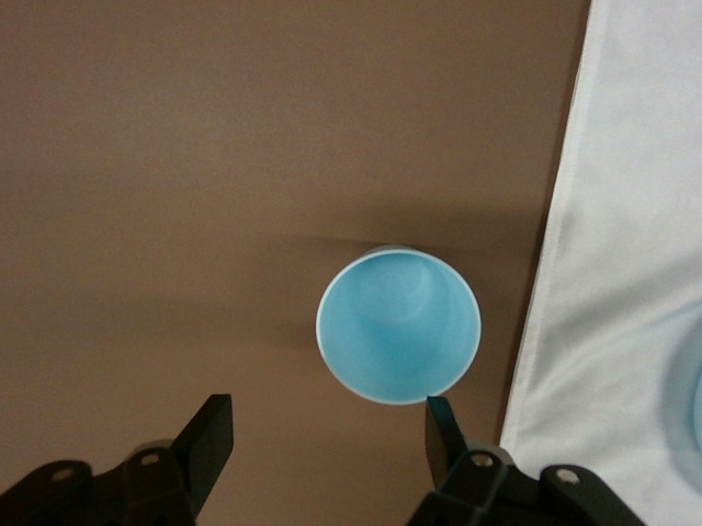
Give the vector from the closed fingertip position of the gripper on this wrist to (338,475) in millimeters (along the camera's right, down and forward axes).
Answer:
(-1, 89, 144)

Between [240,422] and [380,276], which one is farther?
[240,422]

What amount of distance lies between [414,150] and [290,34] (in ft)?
0.331

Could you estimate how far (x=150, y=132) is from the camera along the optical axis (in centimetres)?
26.4

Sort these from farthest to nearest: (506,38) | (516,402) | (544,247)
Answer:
(516,402)
(544,247)
(506,38)

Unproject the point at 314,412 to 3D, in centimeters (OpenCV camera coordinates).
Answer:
(-2.8, 10.2, 29.9)

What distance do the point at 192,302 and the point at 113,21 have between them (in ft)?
0.584

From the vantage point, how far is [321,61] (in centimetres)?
25.3

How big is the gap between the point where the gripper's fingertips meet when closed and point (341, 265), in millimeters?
130

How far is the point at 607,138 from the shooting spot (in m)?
0.256

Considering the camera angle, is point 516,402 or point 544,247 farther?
point 516,402

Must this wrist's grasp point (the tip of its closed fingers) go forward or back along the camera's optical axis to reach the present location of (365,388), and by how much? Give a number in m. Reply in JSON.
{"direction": "forward", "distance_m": 0.049}

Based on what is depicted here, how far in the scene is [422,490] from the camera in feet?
1.012

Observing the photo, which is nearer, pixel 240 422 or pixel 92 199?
pixel 92 199

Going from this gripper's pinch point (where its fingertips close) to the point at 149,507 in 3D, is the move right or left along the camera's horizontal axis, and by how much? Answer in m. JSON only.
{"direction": "left", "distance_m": 0.031}

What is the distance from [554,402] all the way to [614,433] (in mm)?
49

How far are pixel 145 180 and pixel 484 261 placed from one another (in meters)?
0.223

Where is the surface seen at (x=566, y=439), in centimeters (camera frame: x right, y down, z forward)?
(14.9, 12.1, 29.5)

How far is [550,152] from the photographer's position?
25.9 cm

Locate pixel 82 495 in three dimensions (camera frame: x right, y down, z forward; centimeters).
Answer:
(-6.5, 5.5, 10.1)

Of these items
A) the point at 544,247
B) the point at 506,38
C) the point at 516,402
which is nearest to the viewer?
the point at 506,38

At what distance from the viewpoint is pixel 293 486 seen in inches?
12.24

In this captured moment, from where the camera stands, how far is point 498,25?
0.808ft

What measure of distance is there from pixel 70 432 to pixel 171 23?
0.289m

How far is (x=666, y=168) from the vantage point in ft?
0.848

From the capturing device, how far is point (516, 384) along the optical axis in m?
0.288

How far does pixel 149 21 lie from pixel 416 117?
0.170 m
